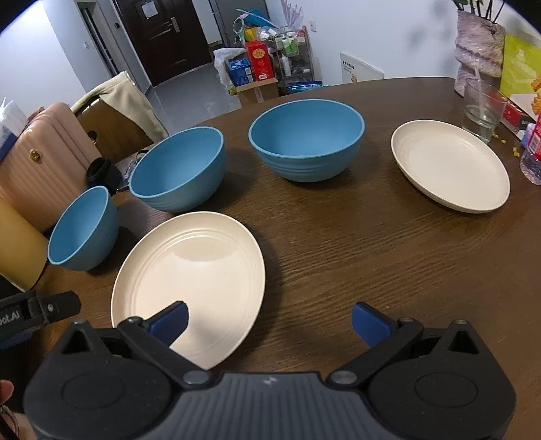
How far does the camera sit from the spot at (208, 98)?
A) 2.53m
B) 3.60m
A) 2.53m
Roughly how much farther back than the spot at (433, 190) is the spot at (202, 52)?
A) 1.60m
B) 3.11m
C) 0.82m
B) 3.11m
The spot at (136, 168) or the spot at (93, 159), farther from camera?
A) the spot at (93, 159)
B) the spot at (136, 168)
A) the spot at (93, 159)
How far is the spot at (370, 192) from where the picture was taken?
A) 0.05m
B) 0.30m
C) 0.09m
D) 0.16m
B) 0.30m
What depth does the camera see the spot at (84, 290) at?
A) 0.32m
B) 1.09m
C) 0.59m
A) 0.32m
